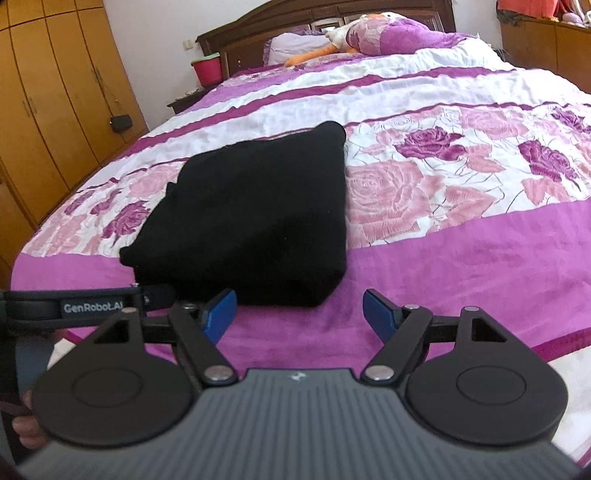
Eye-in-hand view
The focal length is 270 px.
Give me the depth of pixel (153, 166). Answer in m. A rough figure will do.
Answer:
0.53 metres.
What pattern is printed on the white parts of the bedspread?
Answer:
It has a floral print of pink and purple roses with leaves.
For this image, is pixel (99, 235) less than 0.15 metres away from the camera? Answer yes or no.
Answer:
No.
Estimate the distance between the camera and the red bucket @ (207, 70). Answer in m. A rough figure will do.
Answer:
1.85 metres.
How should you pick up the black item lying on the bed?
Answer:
Pinch a raised edge or fold of the soft fabric between your fingertips and lift it gently.
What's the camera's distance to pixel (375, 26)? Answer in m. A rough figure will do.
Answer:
0.94 metres.
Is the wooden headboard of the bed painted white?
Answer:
No, the headboard is dark brown.
